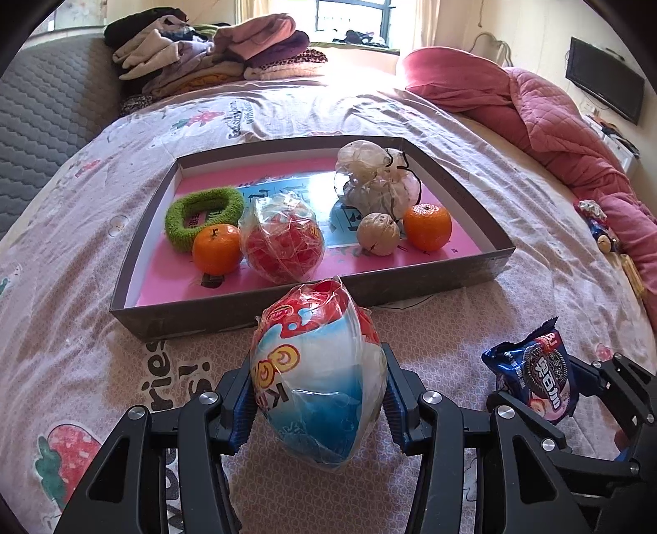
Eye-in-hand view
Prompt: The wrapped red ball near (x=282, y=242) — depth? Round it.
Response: roughly 0.13 m

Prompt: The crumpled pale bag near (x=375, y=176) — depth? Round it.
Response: roughly 0.22 m

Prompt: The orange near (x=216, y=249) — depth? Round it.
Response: roughly 0.16 m

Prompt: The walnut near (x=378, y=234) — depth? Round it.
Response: roughly 0.18 m

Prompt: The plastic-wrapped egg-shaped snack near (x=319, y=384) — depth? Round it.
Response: roughly 0.06 m

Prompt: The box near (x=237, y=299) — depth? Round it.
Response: roughly 0.13 m

